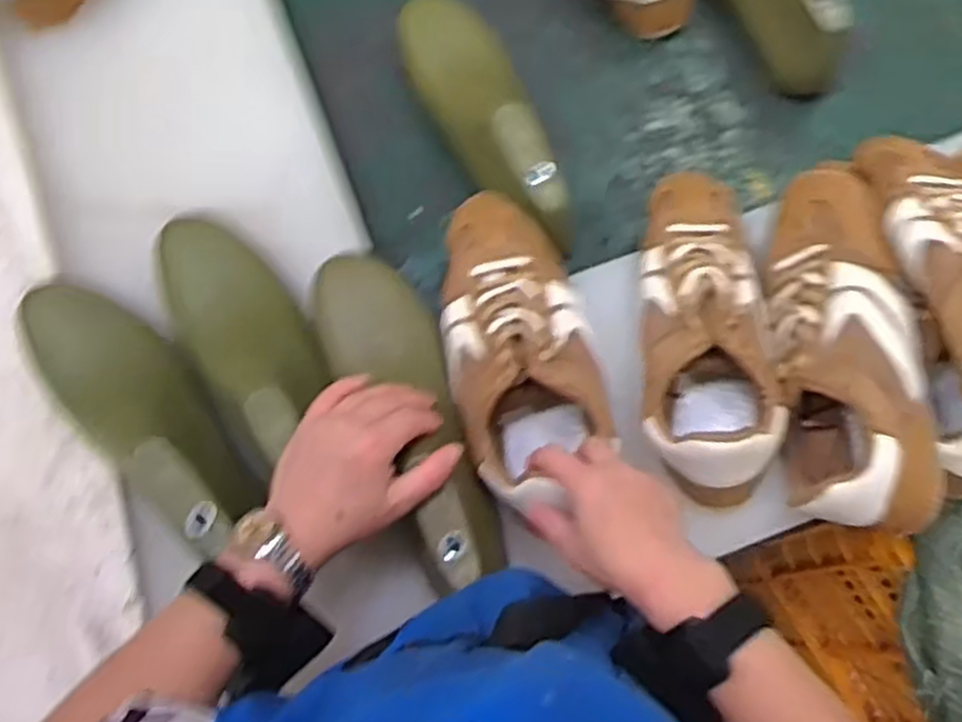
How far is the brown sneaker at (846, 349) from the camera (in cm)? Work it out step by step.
Edges: (814, 169), (874, 526)
Real size across the line of sight ≈ 25.7 cm
Size in pixels = √((874 − 814)² + (526 − 169)²) = 362 px
Focal length ≈ 850 px
Depth = focal length × real size / size in pixels = 850 × 25.7 / 362 = 60.3 cm
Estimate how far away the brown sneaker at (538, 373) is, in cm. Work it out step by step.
Edges: (472, 196), (562, 503)
Real size across the line of sight ≈ 23.8 cm
Size in pixels = √((562 − 472)² + (503 − 196)²) = 320 px
Depth = focal length × real size / size in pixels = 850 × 23.8 / 320 = 63.2 cm
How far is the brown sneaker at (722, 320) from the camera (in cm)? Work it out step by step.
Edges: (663, 177), (733, 506)
Real size across the line of sight ≈ 24.8 cm
Size in pixels = √((733 − 663)² + (506 − 177)²) = 336 px
Depth = focal length × real size / size in pixels = 850 × 24.8 / 336 = 62.7 cm
